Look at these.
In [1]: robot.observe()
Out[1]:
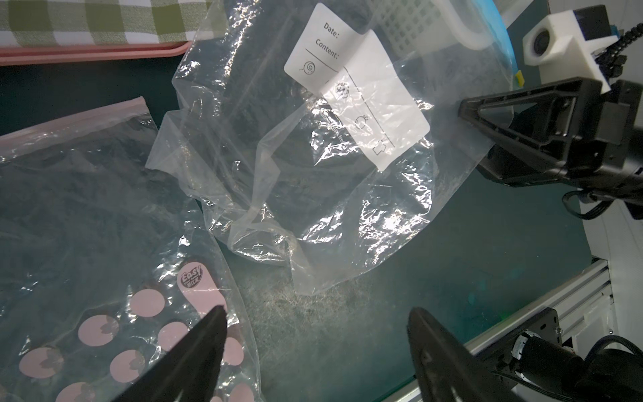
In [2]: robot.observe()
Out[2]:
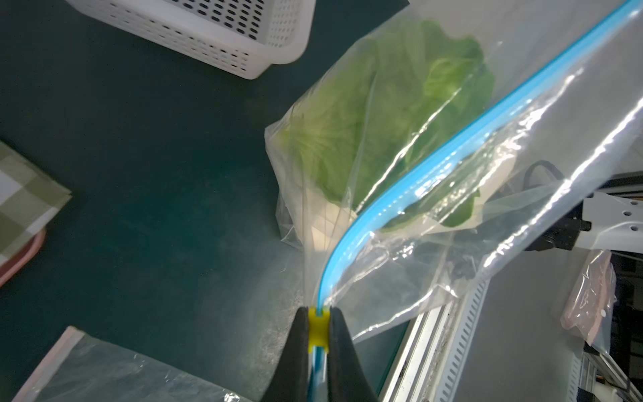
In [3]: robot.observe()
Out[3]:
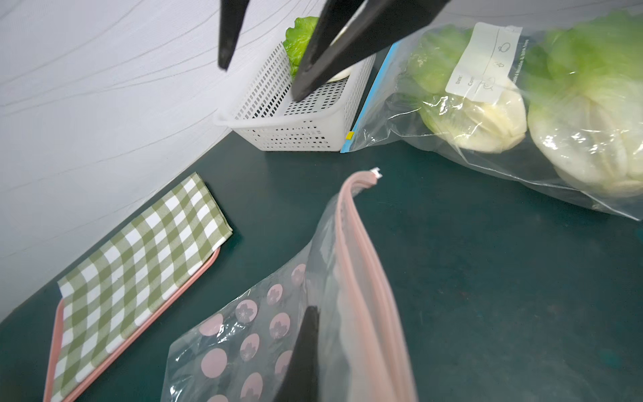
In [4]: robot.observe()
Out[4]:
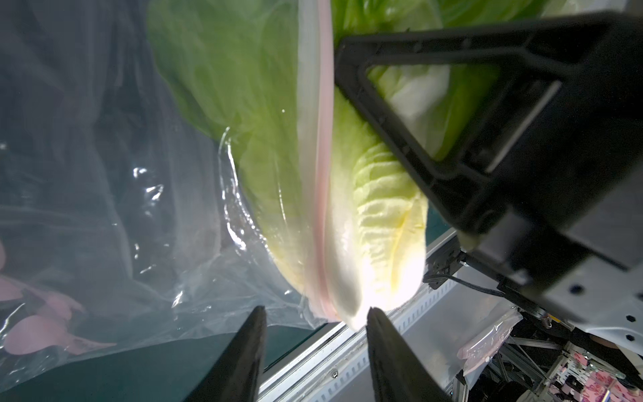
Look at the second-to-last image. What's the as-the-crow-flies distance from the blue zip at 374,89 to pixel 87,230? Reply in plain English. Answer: The vector from the blue zip at 374,89 to pixel 87,230 has a length of 0.631 m.
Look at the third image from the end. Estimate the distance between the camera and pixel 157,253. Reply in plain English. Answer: Pixel 157,253 is at a depth of 0.235 m.
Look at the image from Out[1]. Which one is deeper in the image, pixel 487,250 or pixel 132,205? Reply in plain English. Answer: Depth comparison of pixel 132,205 and pixel 487,250: the farther is pixel 487,250.
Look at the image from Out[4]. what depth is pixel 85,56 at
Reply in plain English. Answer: The distance between the camera and pixel 85,56 comes out to 0.118 m.
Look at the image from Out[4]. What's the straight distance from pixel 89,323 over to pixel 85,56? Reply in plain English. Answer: Pixel 85,56 lies at a distance from pixel 89,323 of about 0.163 m.
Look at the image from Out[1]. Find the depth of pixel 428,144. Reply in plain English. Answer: Pixel 428,144 is at a depth of 0.199 m.
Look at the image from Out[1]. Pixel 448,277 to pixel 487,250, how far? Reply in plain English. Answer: Pixel 448,277 and pixel 487,250 sit about 0.087 m from each other.
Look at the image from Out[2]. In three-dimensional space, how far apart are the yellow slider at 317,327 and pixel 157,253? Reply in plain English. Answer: The straight-line distance between the yellow slider at 317,327 and pixel 157,253 is 0.224 m.
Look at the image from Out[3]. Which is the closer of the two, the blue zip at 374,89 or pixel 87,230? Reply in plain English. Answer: Of the blue zip at 374,89 and pixel 87,230, the one in front from the camera's view is the blue zip at 374,89.
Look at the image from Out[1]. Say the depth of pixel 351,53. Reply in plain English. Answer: Along the camera's viewing axis, pixel 351,53 is 0.165 m out.
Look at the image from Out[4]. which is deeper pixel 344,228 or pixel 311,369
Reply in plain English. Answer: Of the two, pixel 344,228 and pixel 311,369, the farther is pixel 311,369.
